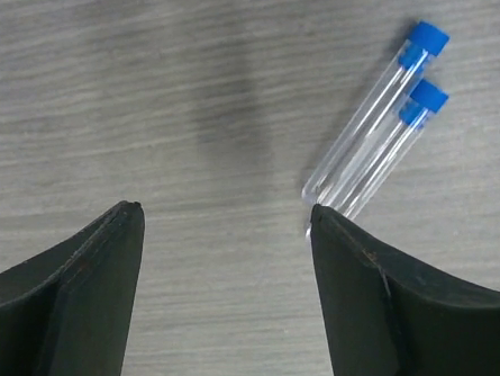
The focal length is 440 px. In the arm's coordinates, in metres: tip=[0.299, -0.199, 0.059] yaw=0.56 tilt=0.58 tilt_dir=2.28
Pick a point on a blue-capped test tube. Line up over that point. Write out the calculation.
Blue-capped test tube: pixel (426, 42)
Where the gripper would land: (236, 173)
Offset right in the picture ≈ 0.069 m
Offset up in the picture ≈ 0.057 m
Picture right, in the arm's axes = (cos(yaw), sin(yaw)) = (cos(0.56), sin(0.56)) = (0.847, 0.531)
Picture up, in the arm's axes = (-sin(yaw), cos(yaw)) = (-0.531, 0.847)
Move = offset right * picture right + offset up * picture up = 0.069 * (0.847, 0.531) + 0.057 * (-0.531, 0.847) = (0.028, 0.085) m
Goal = tip + move = (0.299, -0.199) + (0.028, 0.085) = (0.327, -0.114) m
Length of the move = sqrt(0.028^2 + 0.085^2) = 0.089 m
Lined up already (within 0.02 m)? 0.089 >= 0.02, so no
